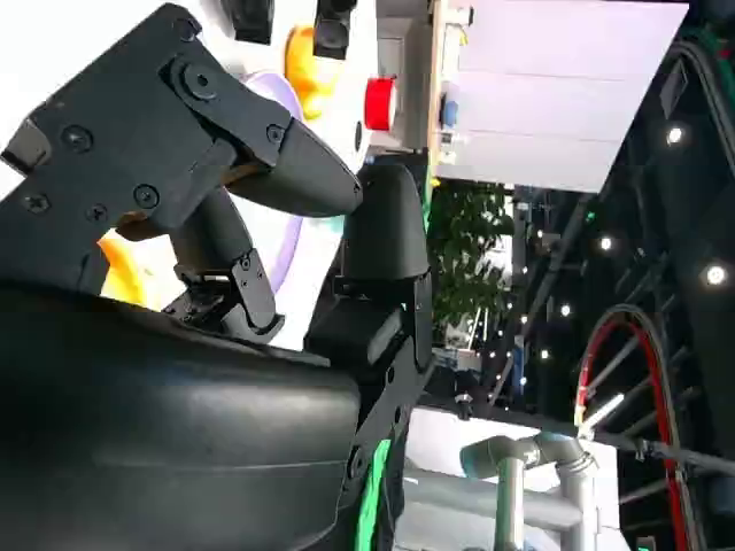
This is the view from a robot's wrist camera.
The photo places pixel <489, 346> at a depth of four hundred ninety-three centimetres.
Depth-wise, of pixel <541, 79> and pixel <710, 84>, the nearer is pixel <541, 79>.
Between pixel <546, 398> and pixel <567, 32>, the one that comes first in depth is pixel <567, 32>.
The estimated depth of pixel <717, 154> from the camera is three hundred one centimetres.
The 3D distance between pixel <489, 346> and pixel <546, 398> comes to one hundred three centimetres.
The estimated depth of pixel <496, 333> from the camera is four hundred ninety centimetres.
